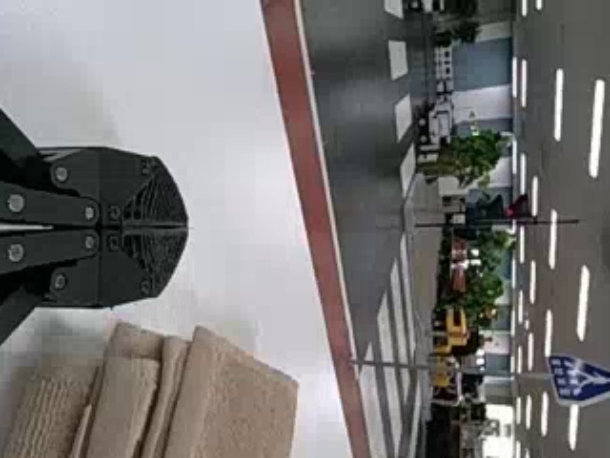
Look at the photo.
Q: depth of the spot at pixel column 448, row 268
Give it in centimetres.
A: 1130
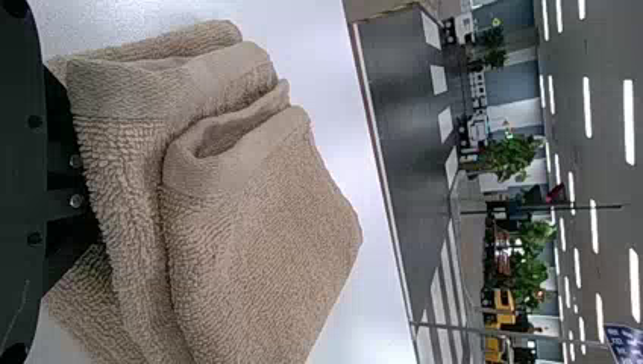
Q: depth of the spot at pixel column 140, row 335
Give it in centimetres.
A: 13
